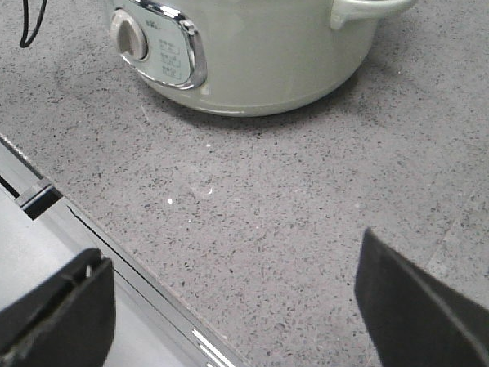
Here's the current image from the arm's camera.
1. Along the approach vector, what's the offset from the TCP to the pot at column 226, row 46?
19.3 cm
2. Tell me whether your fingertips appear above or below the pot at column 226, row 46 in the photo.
Below
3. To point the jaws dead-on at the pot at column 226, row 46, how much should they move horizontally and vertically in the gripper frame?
0.3 cm left / 4.9 cm up
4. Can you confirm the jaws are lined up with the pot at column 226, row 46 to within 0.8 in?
No
